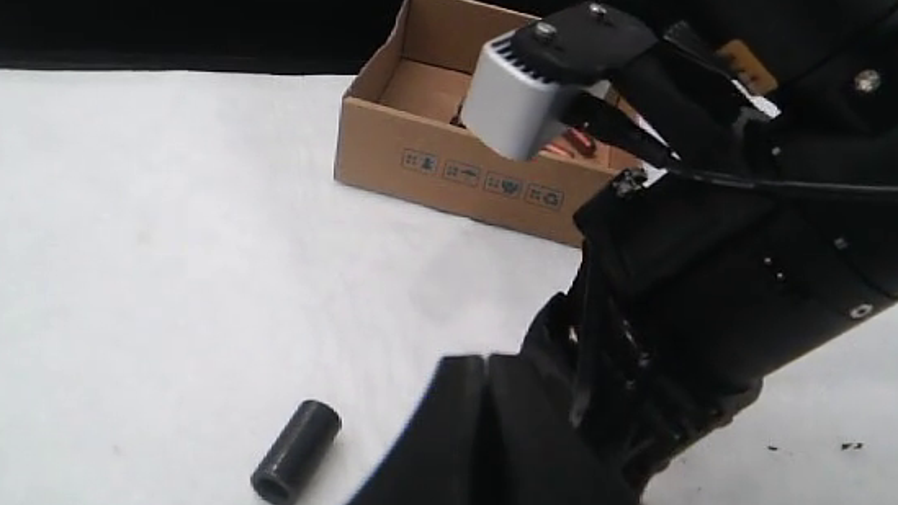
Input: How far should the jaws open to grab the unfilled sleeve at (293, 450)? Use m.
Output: 0.018 meters
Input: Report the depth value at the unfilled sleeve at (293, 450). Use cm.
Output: 27.3 centimeters
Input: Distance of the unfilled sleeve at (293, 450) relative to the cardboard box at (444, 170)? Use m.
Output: 0.164 meters
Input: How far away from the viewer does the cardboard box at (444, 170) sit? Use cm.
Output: 39.7 centimeters
